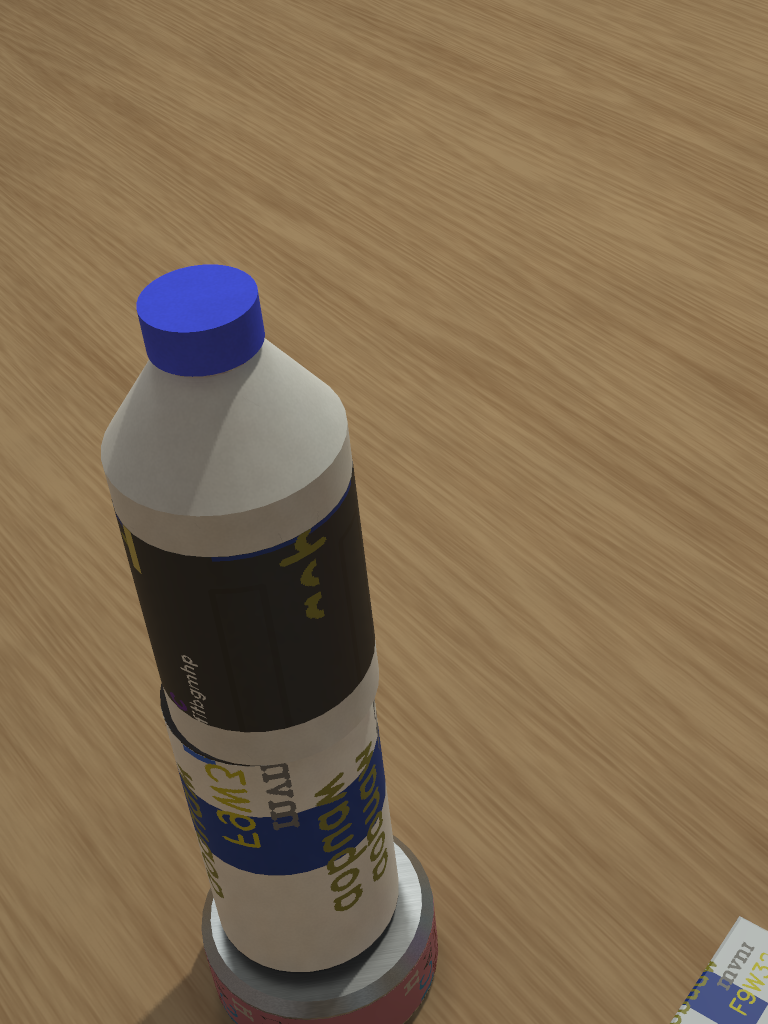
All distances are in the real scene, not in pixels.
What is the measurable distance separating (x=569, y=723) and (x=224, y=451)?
0.31 meters

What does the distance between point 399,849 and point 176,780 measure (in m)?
0.12

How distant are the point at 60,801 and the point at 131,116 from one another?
64.2cm

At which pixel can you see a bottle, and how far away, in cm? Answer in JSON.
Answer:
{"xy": [241, 527], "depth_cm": 36.9}

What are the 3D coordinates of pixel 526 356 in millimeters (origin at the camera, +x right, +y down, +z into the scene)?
(81, -88, 837)

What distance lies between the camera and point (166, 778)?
2.067 feet

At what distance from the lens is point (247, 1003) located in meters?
0.51

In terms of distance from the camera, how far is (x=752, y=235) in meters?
0.91

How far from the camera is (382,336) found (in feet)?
2.83

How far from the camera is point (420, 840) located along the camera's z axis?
595 millimetres

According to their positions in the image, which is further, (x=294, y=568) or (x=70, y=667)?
(x=70, y=667)

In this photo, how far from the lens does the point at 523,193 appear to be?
974mm

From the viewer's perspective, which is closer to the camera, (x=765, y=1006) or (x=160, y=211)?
(x=765, y=1006)

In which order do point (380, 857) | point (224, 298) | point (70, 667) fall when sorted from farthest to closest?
1. point (70, 667)
2. point (380, 857)
3. point (224, 298)

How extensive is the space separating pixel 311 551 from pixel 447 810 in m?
0.25

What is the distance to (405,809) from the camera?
1.993ft

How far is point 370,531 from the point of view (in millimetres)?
737

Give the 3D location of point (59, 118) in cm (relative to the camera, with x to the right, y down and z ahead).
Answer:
(-24.5, -29.8, 111.6)
